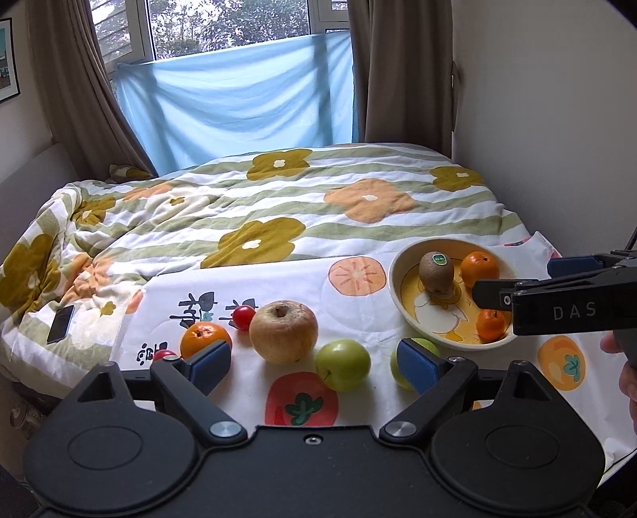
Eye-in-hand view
From this photo, how wide is the pale apple @ column 284, row 328, in mm? Number only.
70

what is distance between the pale apple @ column 284, row 328 and the cherry tomato @ column 242, row 315
(in mm) Number only.
88

